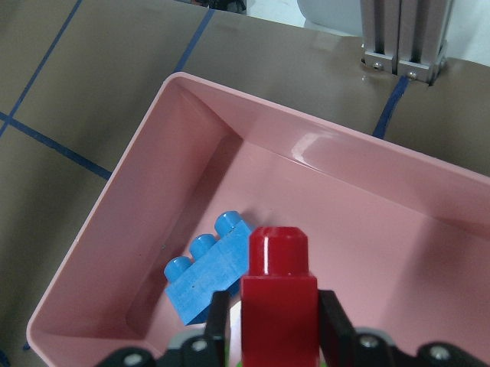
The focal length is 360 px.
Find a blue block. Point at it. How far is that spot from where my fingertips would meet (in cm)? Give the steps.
Where the fingertips would meet: pixel (272, 311), depth ≈ 16.0 cm
Blue block: pixel (220, 264), depth ≈ 30.4 cm
Forward = object depth - fingertip depth = 30.4 - 16.0 = 14.4 cm
Right of the fingertips ≈ -3.4 cm
Down from the fingertips ≈ 1.1 cm
Total distance = √(forward² + right² + down²) = √(14.4² + (-3.4)² + 1.1²) = 14.8 cm
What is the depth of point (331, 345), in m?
0.130
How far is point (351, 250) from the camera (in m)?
0.304
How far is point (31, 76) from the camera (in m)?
0.531
